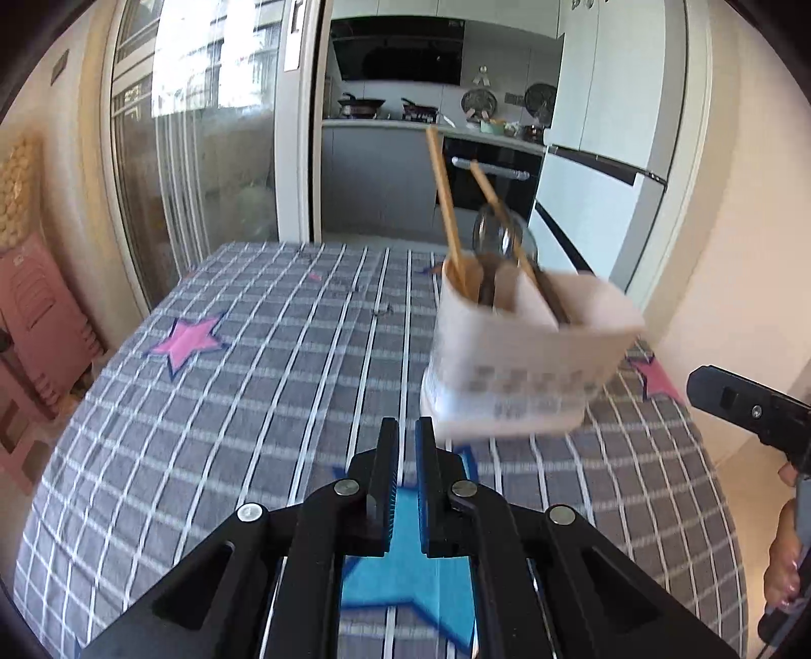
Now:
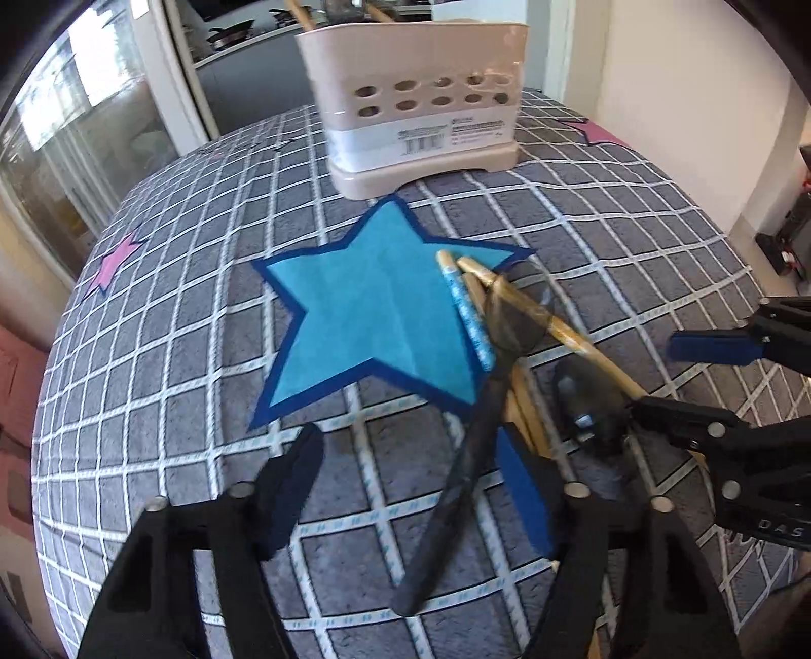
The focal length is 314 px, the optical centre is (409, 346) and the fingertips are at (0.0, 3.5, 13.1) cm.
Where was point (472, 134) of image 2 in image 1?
[551, 411]
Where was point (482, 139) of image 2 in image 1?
[558, 413]
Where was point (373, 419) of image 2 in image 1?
[400, 639]
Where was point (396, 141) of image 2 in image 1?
[490, 409]
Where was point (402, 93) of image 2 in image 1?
[512, 378]
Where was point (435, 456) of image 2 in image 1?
out of view
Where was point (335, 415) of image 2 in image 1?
[375, 625]
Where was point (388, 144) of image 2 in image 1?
[482, 409]
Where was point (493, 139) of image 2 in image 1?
[567, 414]
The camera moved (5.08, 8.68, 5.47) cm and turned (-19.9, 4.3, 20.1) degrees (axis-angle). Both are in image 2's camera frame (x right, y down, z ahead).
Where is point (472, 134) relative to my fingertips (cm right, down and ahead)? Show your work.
Same point in image 1: (551, 411)
Lens distortion: too large to triangulate
Estimated depth ≈ 18.8 cm
Right of the camera ≈ 4.6 cm
Down from the camera ≈ -15.5 cm
From the fingertips = (right, down, depth) - fingertips = (4.6, -15.5, 18.8) - (0.0, 3.5, 13.1) = (4.6, -19.0, 5.7) cm
Between the fingers? no
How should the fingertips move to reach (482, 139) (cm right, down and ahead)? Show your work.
Same point in image 1: (558, 413)
Lens distortion: too large to triangulate
Estimated depth ≈ 19.5 cm
Right of the camera ≈ 5.5 cm
Down from the camera ≈ -15.7 cm
From the fingertips = (right, down, depth) - fingertips = (5.5, -15.7, 19.5) - (0.0, 3.5, 13.1) = (5.5, -19.2, 6.4) cm
Between the fingers? no
